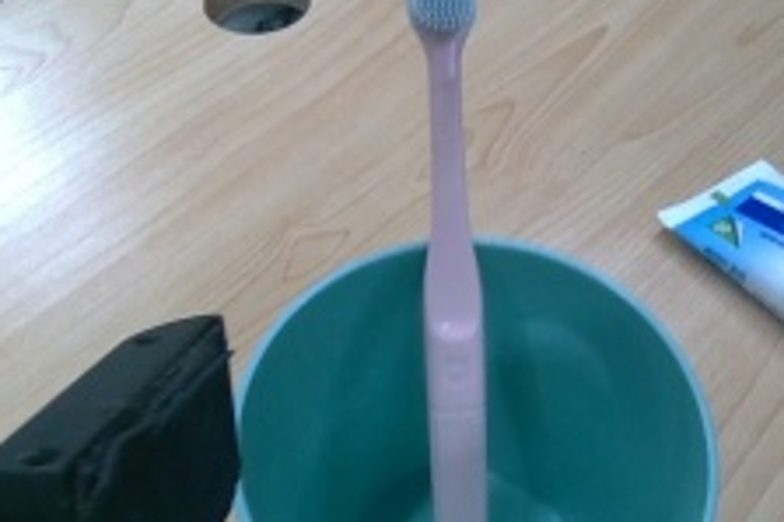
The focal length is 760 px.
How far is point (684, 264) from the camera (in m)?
0.288
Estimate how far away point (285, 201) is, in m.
0.294
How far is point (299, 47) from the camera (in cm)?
34.0
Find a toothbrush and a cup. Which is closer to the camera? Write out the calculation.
Toothbrush: pixel (456, 390), depth ≈ 15.8 cm
Cup: pixel (316, 478), depth ≈ 18.2 cm
Comparison: 15.8 < 18.2
Closer: toothbrush
